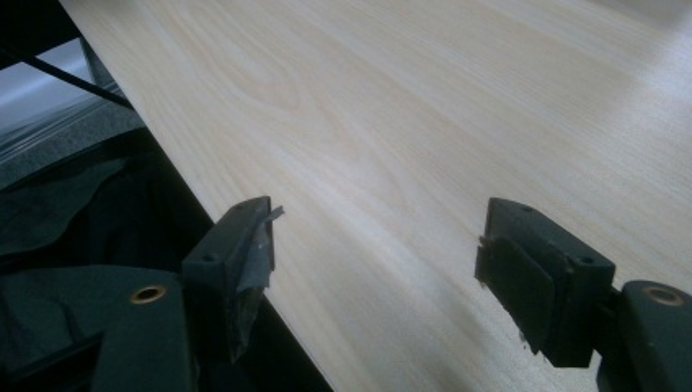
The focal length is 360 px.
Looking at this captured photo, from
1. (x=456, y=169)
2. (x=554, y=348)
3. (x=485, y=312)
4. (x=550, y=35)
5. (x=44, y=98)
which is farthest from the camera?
(x=44, y=98)

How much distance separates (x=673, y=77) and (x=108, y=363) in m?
0.231

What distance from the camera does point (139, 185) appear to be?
266 millimetres

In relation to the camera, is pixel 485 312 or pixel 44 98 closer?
pixel 485 312

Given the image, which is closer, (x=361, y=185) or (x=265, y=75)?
(x=361, y=185)

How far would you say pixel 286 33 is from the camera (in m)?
0.208

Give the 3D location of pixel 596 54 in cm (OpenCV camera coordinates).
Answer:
(12.5, -7.0, 17.6)

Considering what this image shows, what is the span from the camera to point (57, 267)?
234mm

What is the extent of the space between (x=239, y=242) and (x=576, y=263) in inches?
2.56

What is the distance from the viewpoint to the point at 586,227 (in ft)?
0.427

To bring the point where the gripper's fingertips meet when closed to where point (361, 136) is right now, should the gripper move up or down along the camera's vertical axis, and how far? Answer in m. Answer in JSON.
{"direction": "up", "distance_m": 0.034}

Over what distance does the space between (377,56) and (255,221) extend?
137 mm

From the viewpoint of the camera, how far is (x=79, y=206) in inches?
10.13

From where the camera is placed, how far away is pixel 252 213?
89 millimetres

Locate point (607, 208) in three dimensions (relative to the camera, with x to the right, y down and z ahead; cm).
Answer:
(10.0, 0.5, 13.3)

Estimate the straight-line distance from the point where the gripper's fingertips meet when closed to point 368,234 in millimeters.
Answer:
27

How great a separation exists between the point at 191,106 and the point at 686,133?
22.6cm

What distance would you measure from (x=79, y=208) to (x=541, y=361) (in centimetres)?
29.6

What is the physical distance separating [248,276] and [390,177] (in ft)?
0.278

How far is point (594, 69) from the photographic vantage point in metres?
0.171

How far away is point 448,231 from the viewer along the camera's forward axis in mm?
135

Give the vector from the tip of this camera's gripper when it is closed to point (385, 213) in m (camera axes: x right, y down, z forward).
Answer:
(0.007, 0.000, 0.029)

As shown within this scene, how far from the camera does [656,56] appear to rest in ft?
0.561

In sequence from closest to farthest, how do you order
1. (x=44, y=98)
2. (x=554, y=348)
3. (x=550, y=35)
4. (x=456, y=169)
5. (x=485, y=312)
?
(x=554, y=348)
(x=485, y=312)
(x=456, y=169)
(x=550, y=35)
(x=44, y=98)

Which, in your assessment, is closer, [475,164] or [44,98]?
[475,164]

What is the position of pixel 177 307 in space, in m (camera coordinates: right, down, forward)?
(-0.029, 0.020, 0.062)

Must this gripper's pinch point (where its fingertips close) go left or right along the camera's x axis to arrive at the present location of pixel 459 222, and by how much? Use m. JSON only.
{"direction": "right", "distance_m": 0.035}
